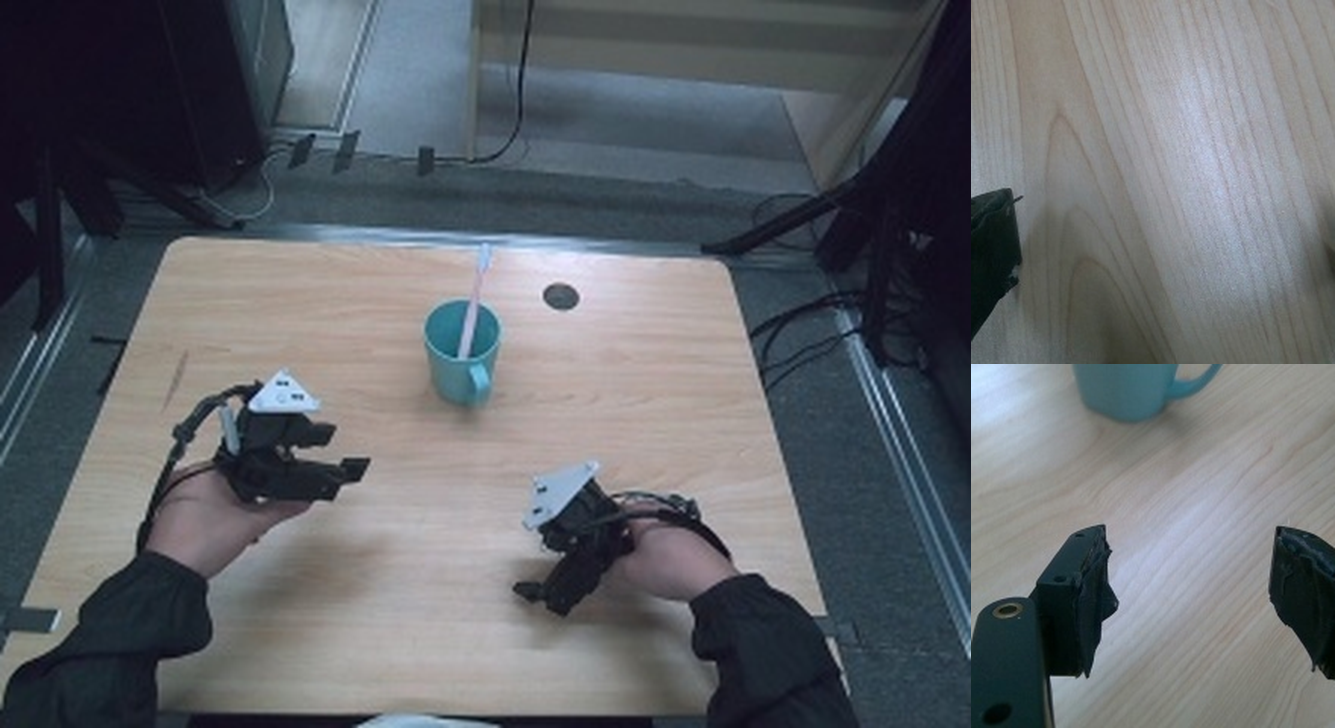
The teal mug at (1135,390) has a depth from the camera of 23 centimeters.
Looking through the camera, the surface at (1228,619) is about 19 centimeters away.
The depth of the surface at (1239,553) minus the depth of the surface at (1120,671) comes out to 4 centimeters.
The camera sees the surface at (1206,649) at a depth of 18 centimeters.
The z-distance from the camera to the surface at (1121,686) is 17 centimeters.
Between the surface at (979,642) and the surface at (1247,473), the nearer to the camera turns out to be the surface at (979,642).
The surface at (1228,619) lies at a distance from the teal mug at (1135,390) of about 16 centimeters.
